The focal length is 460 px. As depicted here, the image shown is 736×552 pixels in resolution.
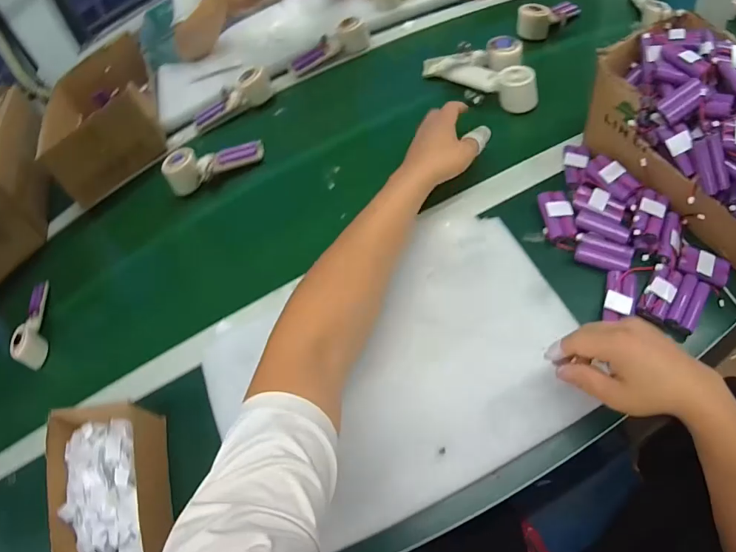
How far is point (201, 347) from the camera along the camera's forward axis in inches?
21.44

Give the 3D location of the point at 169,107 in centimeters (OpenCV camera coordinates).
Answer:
(-41.0, -32.5, 80.6)

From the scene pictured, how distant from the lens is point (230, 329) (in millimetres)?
537

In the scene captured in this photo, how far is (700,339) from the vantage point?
41.4 centimetres

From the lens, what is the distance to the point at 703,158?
373 millimetres

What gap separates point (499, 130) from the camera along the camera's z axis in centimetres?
61.5

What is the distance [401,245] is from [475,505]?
277 mm

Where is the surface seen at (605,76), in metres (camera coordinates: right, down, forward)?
(0.260, -0.226, 0.422)

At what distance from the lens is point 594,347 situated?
1.082 ft

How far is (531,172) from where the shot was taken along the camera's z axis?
0.558m

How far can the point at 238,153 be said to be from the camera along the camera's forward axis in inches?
27.24

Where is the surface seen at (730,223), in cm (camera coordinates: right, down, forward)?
(39.6, -5.5, 38.2)

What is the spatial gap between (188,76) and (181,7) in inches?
9.54

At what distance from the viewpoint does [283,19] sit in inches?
34.43

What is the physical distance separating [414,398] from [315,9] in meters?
0.833

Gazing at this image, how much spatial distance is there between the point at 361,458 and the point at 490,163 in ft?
1.384

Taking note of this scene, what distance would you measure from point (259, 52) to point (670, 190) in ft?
2.610
